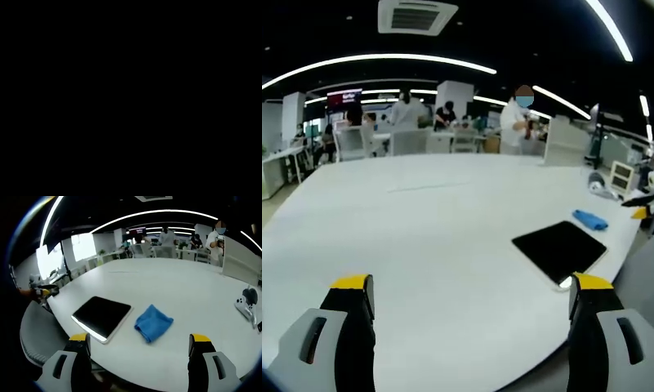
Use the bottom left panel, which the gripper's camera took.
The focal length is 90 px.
In this picture, how far from the camera is the white counter at (193, 289) in metres? A rough figure will do. approx. 0.3 metres
Identify the one closer to the camera: the cloth at (153, 322) or the spot at pixel (178, 232). the cloth at (153, 322)
For this photo, is the spot at pixel (131, 233) or the spot at pixel (130, 240) closer to the camera? the spot at pixel (131, 233)
How far does the camera sit from the spot at pixel (137, 276) in metres? A rough figure will do. approx. 0.5 metres
